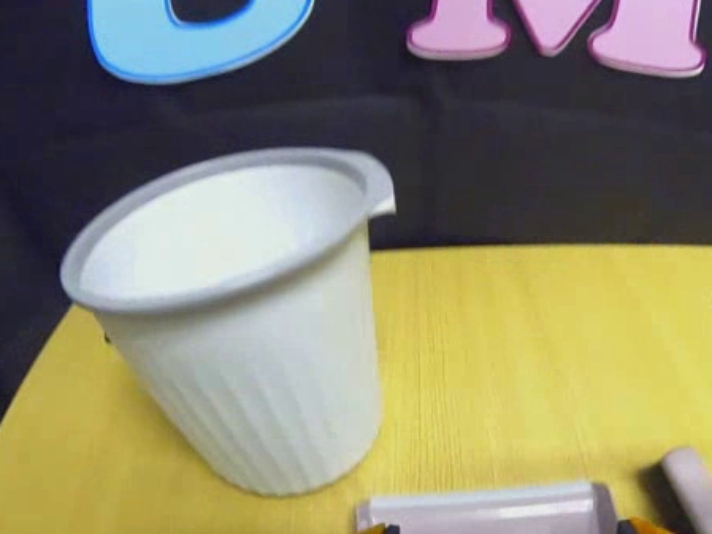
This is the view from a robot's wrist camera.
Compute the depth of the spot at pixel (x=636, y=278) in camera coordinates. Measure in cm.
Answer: 51.1 cm
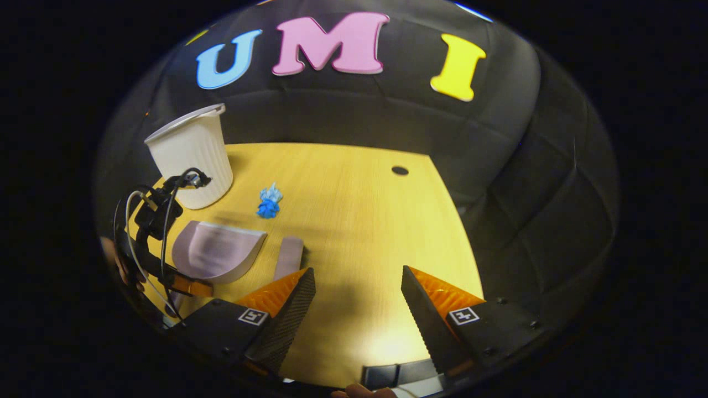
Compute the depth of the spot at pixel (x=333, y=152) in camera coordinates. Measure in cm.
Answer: 57.0 cm
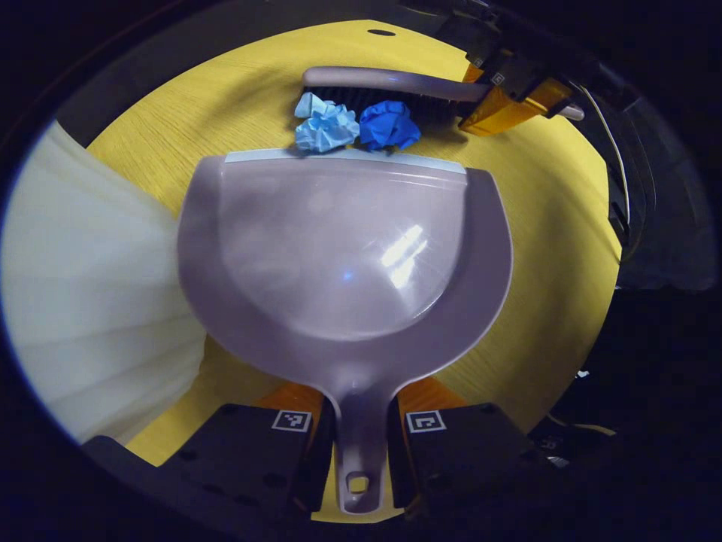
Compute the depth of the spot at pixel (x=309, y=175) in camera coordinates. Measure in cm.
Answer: 16.1 cm
